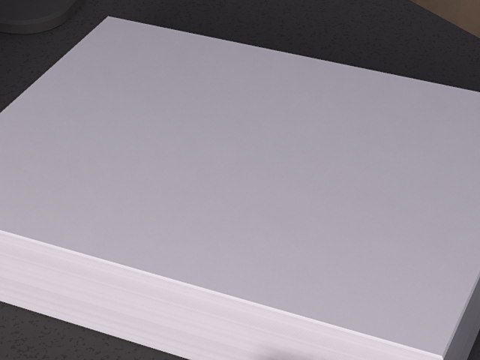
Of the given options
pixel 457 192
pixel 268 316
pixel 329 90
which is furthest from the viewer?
pixel 329 90

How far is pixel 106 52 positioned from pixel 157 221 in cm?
14.6

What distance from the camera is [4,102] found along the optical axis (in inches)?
25.68

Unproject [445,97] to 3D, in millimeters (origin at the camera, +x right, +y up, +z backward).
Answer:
(97, 39, -570)

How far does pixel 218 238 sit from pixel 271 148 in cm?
6.7

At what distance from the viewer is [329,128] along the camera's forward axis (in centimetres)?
55.0

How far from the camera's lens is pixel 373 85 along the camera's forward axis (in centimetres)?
58.0

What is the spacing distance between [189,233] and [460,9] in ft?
2.06

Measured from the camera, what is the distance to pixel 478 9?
1.04 m

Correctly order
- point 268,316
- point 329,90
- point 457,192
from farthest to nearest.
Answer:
point 329,90
point 457,192
point 268,316

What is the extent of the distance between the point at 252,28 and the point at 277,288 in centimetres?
28.4

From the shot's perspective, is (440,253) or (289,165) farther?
(289,165)

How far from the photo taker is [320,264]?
0.47m

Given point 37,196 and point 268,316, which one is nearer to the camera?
point 268,316

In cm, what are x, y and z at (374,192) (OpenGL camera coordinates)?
(5.7, -0.5, -51.0)

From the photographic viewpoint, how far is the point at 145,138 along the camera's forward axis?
54.7 centimetres

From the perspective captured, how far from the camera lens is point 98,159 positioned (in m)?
0.53

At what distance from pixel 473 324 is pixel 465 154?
0.09 metres

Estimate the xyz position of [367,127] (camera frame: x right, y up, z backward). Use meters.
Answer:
(0.059, 0.024, -0.551)

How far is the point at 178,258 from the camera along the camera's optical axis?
0.48m

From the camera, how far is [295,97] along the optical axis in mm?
573

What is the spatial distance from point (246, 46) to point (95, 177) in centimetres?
13.0

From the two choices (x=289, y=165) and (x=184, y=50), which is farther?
(x=184, y=50)
